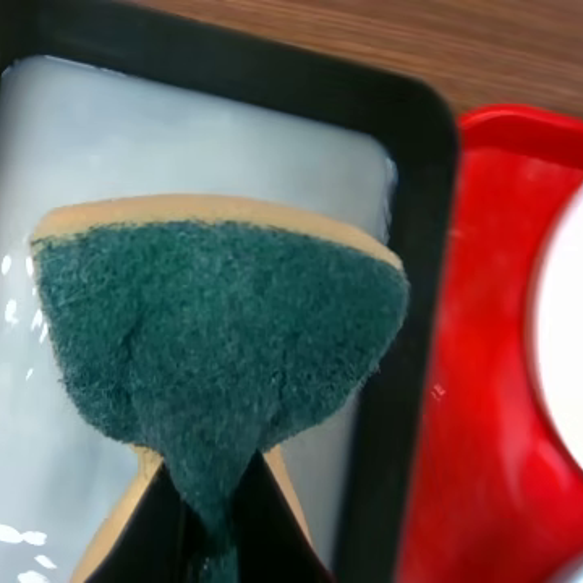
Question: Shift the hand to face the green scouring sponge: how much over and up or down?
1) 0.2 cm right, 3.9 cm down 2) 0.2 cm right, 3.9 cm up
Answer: 2) 0.2 cm right, 3.9 cm up

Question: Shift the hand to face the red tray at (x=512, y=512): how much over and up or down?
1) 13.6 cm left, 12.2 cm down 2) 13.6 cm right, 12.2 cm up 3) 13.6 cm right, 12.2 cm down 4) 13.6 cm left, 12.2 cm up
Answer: 3) 13.6 cm right, 12.2 cm down

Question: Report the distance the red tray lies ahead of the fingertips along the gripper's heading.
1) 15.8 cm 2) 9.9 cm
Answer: 2) 9.9 cm

